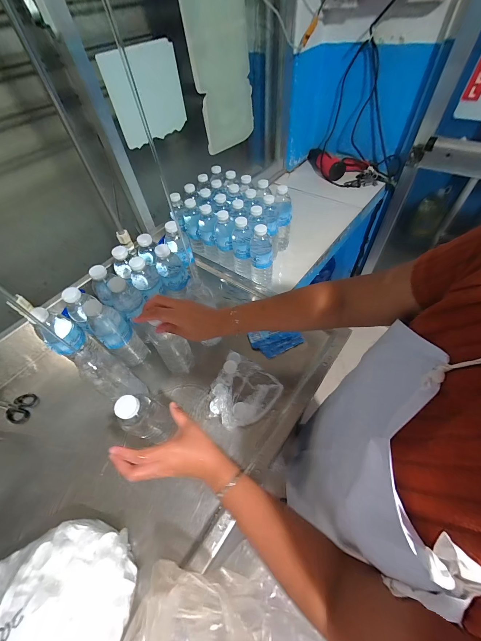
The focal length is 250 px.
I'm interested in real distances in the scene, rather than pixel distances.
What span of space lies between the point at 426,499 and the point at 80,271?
84.6 centimetres

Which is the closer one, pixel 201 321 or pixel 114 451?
pixel 114 451

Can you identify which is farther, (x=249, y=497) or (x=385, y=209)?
(x=385, y=209)

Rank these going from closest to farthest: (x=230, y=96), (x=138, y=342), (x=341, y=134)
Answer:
(x=138, y=342), (x=230, y=96), (x=341, y=134)

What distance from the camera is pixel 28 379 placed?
1.995ft

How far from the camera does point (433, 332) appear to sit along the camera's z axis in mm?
244

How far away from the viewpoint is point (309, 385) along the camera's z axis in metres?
0.538

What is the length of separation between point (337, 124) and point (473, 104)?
1.493 feet

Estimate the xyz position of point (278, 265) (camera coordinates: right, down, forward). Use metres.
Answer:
(0.122, -0.178, 0.808)

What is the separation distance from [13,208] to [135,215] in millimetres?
375

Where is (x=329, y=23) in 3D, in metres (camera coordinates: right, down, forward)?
(0.298, -0.993, 0.832)

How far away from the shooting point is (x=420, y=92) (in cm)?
87.6

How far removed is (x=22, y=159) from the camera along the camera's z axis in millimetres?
700

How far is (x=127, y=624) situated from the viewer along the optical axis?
1.135 ft

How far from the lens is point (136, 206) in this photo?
2.342 ft

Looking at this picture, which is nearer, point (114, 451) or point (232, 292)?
point (114, 451)

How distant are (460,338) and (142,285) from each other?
0.530 m

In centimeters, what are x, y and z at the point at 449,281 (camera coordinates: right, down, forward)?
(20.5, -3.8, 24.5)

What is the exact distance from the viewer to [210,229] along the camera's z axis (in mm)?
726

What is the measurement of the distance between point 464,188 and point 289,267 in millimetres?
1926

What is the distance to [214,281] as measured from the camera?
0.741m

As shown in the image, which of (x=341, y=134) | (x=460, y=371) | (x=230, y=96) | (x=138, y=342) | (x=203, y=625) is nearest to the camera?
(x=460, y=371)

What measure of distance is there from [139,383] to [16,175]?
721 mm
